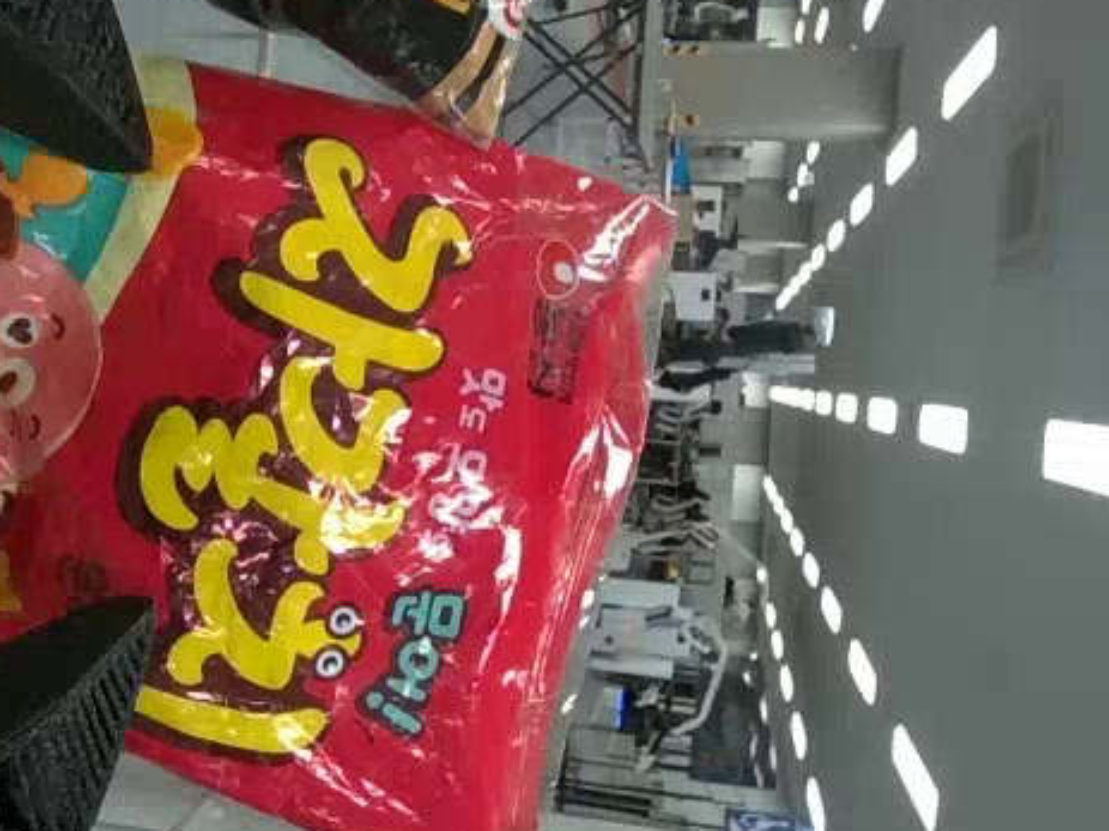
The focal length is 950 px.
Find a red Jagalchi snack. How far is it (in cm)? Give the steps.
Pixel: (355, 444)
Edge pixels: (234, 796), (471, 148)
Span in pixels = sqrt((471 - 234)**2 + (796 - 148)**2) = 690 px
Actual span ~ 15.0 cm
Depth = focal length * actual span / span in pixels = 950 * 15.0 / 690 = 20.7 cm
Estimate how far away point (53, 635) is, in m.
0.136
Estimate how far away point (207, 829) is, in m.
0.248
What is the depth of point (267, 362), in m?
0.191
